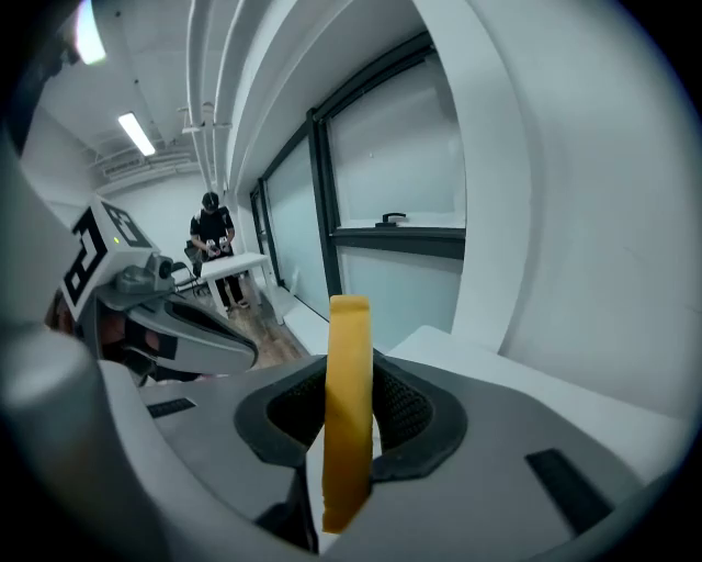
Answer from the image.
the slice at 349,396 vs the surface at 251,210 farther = the surface at 251,210
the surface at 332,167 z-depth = 92.8 cm
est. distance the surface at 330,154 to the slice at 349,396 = 118.6 cm
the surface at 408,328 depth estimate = 87.9 cm
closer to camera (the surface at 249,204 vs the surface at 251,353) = the surface at 251,353
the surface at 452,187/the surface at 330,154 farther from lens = the surface at 330,154
